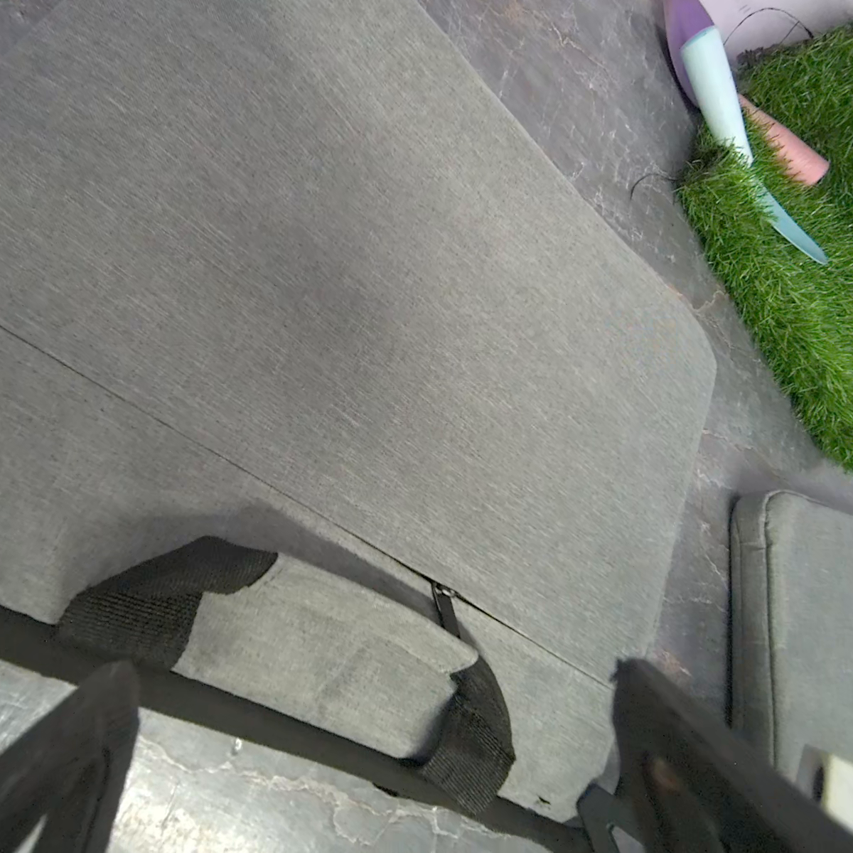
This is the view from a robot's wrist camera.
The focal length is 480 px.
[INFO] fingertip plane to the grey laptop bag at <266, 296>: 5 in
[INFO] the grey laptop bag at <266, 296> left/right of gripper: left
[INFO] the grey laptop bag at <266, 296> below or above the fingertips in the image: above
